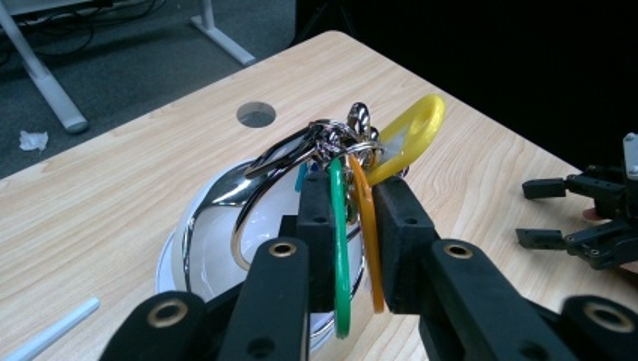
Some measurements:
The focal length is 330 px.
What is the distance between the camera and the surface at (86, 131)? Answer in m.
1.198

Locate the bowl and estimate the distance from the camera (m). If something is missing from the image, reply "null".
(206, 218), 0.200 m

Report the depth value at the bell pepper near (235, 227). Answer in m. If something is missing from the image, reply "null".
null

